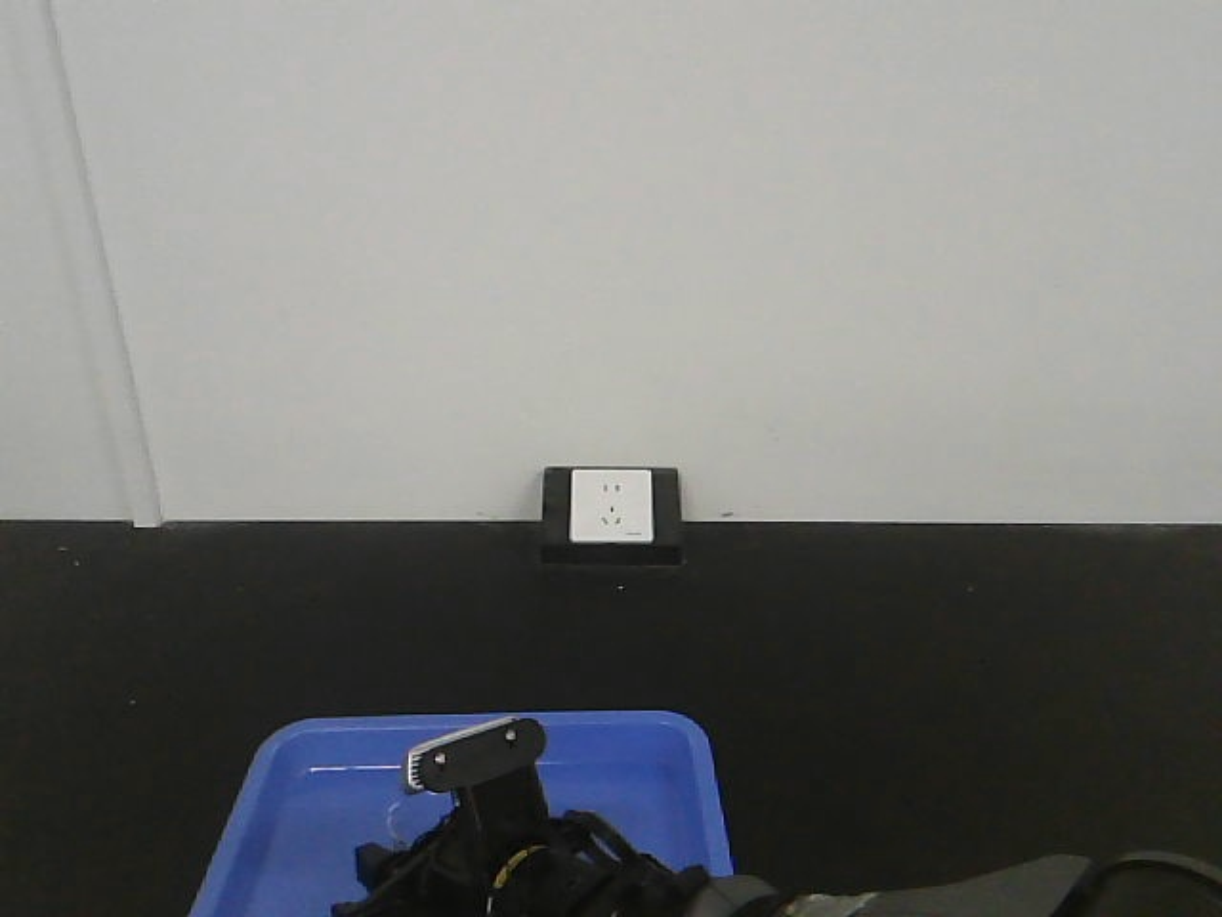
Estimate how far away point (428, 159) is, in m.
0.89
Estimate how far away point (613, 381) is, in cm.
98.7
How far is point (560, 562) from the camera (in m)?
0.96
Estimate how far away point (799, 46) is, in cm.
85.2
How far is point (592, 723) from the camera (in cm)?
72.1
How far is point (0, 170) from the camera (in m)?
0.88
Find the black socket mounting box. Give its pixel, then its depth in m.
(590, 516), 0.972 m
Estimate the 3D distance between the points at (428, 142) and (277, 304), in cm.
22.8
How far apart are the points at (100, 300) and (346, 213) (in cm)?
26.4
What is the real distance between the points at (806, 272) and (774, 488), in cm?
24.0
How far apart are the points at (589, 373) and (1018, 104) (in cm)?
48.2
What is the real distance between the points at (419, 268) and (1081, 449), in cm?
72.8
